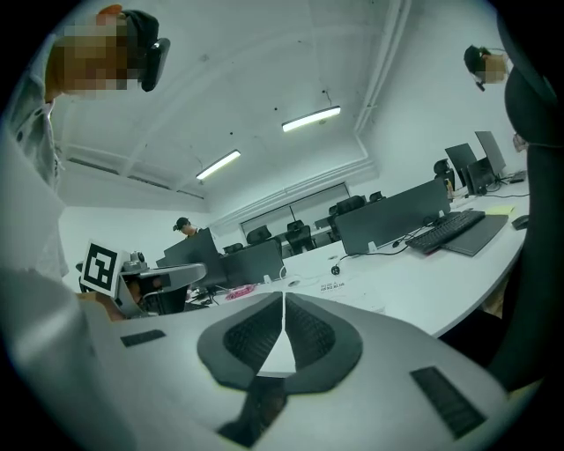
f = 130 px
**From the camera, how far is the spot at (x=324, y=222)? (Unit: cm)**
359 cm

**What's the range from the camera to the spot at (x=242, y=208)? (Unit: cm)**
358 cm

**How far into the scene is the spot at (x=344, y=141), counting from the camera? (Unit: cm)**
314 cm

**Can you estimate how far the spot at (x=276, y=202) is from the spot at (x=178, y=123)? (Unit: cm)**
287 cm

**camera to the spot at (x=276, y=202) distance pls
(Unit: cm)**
358 cm

